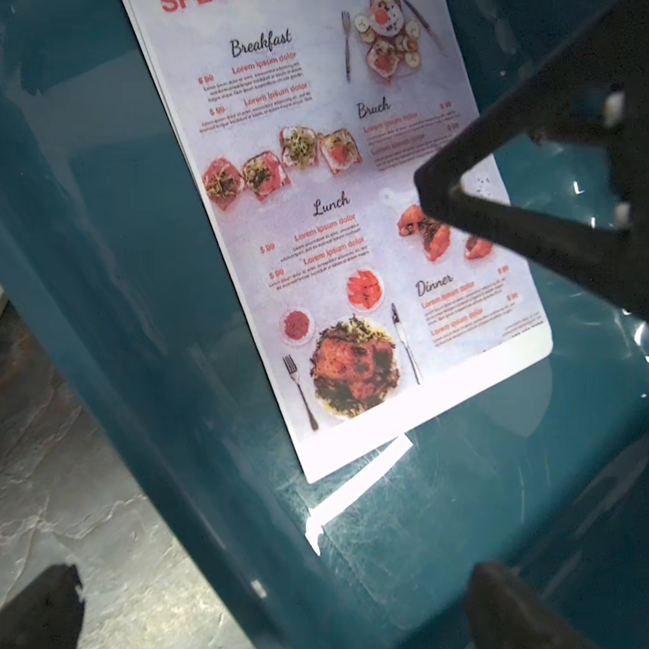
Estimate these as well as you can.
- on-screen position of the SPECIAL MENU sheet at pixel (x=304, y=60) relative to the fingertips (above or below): above
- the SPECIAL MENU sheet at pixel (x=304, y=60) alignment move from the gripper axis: right 1.8 cm / up 10.4 cm
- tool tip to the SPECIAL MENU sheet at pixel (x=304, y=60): 19.2 cm
